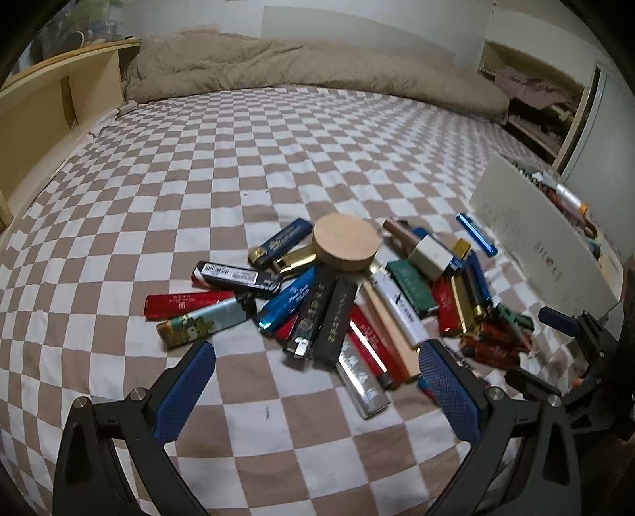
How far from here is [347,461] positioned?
0.125 metres

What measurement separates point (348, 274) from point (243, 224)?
0.129m

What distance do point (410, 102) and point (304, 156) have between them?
2.717 ft

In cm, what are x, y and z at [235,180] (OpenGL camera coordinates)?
(-11.4, 13.1, -31.9)

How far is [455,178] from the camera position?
1.367 ft

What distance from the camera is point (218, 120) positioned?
470mm

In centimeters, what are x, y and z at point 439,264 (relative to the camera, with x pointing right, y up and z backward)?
(12.6, 0.8, -22.4)

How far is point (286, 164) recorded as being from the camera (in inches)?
14.18

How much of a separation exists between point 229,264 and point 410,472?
0.778 ft

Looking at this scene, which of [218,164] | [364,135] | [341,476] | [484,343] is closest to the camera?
[341,476]

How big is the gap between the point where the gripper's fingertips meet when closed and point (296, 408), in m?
0.061

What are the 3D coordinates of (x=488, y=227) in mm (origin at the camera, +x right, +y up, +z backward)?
(292, 76, -329)

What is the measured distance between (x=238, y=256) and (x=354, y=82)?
3.080ft

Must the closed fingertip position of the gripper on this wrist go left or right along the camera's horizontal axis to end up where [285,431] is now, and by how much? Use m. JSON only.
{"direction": "left", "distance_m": 0.019}

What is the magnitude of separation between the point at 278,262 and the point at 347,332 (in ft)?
0.301

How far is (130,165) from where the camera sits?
31.5 centimetres

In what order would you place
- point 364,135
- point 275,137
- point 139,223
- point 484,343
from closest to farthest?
1. point 484,343
2. point 139,223
3. point 275,137
4. point 364,135

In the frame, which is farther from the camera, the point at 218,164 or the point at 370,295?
the point at 218,164

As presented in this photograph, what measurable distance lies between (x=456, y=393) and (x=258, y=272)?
0.179 m

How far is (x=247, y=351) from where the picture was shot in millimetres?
171

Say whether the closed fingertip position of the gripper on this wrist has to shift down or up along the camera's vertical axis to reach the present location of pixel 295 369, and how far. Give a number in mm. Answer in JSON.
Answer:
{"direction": "down", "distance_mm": 36}

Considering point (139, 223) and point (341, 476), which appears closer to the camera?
point (341, 476)

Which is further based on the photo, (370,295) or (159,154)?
(159,154)

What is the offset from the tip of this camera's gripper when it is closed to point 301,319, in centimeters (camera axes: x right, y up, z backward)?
(-1.0, 0.0, -4.9)

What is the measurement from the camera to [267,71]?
66.9cm

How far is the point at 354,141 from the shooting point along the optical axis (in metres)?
0.443

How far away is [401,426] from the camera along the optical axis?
14.5 cm
